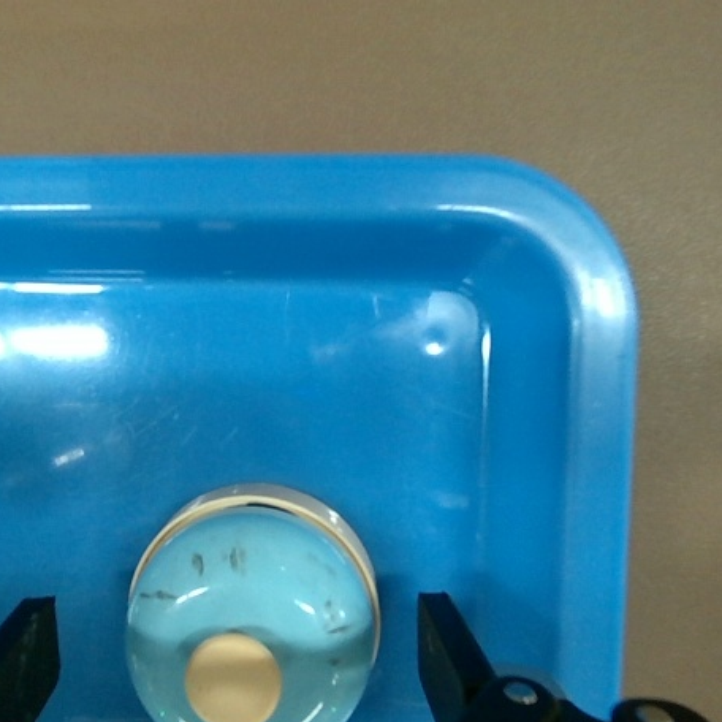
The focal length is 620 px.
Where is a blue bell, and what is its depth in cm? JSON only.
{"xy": [250, 621], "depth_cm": 12.6}
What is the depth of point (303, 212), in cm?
13.1
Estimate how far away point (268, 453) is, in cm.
16.4
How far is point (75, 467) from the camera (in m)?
0.169
